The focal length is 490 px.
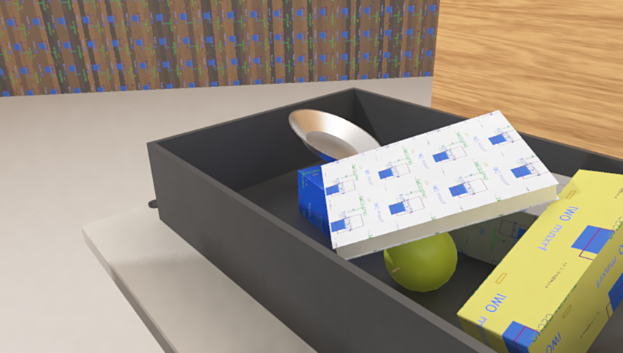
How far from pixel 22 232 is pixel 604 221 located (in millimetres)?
2069

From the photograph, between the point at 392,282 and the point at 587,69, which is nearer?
the point at 392,282

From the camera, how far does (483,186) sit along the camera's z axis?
47.7 centimetres

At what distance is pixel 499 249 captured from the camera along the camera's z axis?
22.52 inches

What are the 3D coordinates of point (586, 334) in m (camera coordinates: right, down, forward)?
(0.222, 0.128, 0.398)

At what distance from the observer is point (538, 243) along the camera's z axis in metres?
0.427

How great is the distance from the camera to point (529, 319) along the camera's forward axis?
36.9 centimetres

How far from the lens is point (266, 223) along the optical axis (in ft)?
1.584

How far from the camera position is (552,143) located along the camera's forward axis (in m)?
0.643

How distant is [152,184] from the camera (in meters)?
2.306

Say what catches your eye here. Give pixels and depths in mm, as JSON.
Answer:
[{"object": "plate", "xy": [330, 134], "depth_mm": 751}, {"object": "book", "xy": [433, 185], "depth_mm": 502}]

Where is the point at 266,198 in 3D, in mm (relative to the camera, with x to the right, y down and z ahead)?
(-70, 35, 766)

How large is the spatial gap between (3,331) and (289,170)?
1143mm

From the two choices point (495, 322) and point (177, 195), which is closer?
point (495, 322)

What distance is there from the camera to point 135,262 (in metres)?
0.623

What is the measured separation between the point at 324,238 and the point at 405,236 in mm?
201

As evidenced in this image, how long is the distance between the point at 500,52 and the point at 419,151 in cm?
54.6

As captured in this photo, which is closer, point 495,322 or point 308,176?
point 495,322
